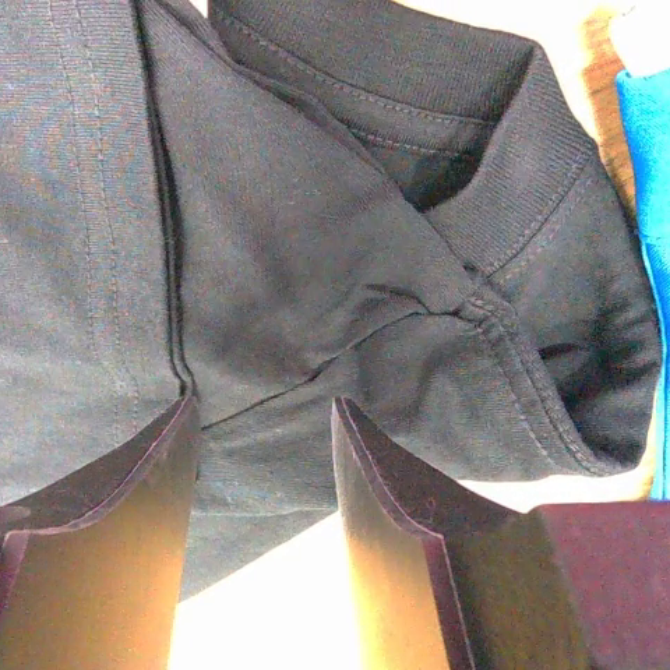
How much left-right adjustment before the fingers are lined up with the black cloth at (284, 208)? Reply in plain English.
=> To be in line with the black cloth at (284, 208), the fingertips should slide 0.2in to the right.
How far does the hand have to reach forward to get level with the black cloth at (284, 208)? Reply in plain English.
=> Moving straight along its axis, the tool tip reaches the level of the black cloth at (284, 208) after 1.3in.
